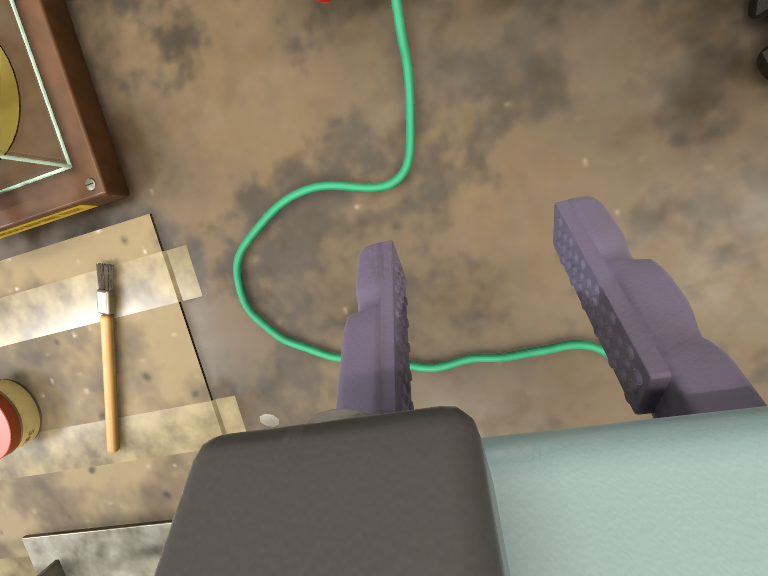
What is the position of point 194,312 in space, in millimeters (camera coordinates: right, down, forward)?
(-132, 17, 261)

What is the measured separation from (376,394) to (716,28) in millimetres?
244

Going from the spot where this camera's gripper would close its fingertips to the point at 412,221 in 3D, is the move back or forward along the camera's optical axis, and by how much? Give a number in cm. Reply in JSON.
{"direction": "forward", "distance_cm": 10.6}

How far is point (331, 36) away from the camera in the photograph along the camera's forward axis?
0.214 metres

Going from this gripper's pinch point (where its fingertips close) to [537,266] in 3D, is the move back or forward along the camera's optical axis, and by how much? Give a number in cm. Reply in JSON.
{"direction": "forward", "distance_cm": 9.8}

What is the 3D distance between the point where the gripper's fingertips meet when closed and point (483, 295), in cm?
12.0

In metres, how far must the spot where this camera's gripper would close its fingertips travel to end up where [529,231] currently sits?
0.125

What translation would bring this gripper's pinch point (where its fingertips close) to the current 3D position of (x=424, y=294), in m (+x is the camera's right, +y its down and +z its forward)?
(0.019, 0.014, 0.112)

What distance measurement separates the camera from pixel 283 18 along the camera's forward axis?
8.55 inches

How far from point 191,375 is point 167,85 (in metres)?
0.193

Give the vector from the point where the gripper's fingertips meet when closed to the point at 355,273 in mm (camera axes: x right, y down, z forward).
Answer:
(-23, 0, 118)

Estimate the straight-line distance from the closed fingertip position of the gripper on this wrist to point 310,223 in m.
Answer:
0.132

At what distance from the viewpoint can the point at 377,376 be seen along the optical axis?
81 millimetres

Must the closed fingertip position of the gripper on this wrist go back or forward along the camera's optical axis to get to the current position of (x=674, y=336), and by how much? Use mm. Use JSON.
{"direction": "back", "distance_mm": 49}

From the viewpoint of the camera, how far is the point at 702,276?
7.97 inches

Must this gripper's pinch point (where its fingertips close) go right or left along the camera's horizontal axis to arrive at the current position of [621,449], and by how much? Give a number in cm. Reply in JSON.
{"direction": "right", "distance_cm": 2.5}

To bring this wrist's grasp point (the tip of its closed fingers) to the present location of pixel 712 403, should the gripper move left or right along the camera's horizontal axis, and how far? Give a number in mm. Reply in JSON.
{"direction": "right", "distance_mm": 47}

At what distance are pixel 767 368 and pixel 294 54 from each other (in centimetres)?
31.8

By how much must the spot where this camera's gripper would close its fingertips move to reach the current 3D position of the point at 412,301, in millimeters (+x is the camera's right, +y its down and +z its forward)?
(12, 18, 114)

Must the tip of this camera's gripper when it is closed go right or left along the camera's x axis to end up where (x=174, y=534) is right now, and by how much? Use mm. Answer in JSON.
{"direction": "left", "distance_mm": 25}
